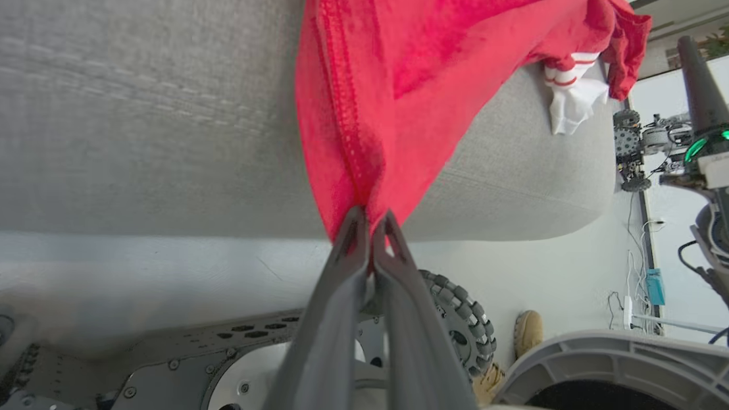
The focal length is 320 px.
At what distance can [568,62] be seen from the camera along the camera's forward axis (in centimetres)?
25.1

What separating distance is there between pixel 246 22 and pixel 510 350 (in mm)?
1058

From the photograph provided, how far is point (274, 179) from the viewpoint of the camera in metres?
0.152

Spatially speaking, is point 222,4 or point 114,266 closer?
point 222,4

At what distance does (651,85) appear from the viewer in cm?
295.9

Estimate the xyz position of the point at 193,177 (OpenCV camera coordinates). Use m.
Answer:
(-0.072, -0.012, 0.132)

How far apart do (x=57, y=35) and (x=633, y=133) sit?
9.308 ft

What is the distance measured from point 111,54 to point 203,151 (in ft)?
0.142

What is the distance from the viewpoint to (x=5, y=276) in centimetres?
26.7

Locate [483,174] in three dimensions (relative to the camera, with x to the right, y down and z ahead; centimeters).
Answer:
(9.3, -2.4, 24.9)

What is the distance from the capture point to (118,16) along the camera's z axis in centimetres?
8.9

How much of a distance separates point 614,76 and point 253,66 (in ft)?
1.961

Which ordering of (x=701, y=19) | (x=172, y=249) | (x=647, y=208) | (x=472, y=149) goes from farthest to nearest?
(x=701, y=19) > (x=647, y=208) > (x=172, y=249) > (x=472, y=149)

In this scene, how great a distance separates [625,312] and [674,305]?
2.850 feet

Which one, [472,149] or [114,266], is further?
[114,266]

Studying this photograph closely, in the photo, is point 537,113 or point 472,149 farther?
point 537,113

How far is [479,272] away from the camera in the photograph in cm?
84.7

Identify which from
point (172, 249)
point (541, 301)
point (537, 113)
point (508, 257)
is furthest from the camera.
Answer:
point (541, 301)

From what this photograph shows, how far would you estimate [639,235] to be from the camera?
104.15 inches

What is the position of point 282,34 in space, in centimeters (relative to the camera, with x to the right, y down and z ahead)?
(-3.1, -6.6, 12.1)

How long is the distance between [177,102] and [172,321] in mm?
327

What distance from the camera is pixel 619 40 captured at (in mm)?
426

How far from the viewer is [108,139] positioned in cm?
10.5
